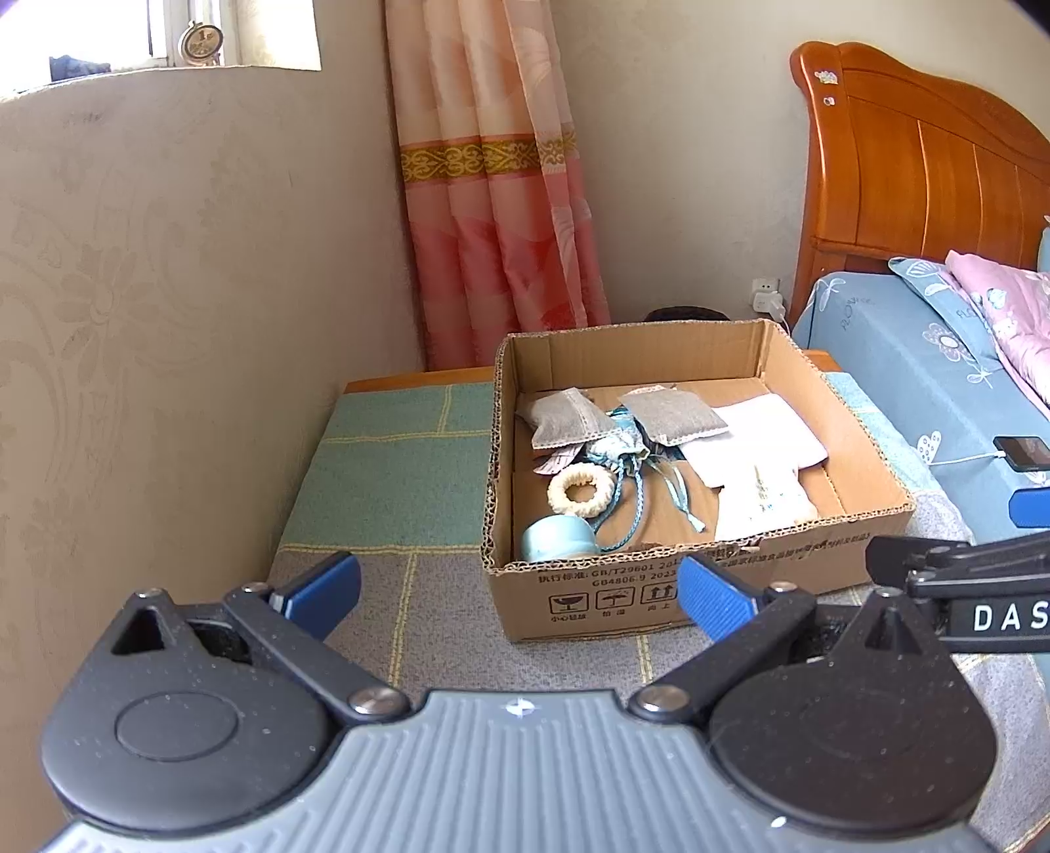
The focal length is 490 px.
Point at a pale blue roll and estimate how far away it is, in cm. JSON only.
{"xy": [556, 537], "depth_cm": 26.1}
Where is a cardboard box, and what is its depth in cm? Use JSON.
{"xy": [730, 362], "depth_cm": 43.1}
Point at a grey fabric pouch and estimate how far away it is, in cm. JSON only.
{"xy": [672, 416], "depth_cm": 36.5}
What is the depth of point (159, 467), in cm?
23.5
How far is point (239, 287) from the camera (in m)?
0.319
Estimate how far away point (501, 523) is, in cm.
26.9
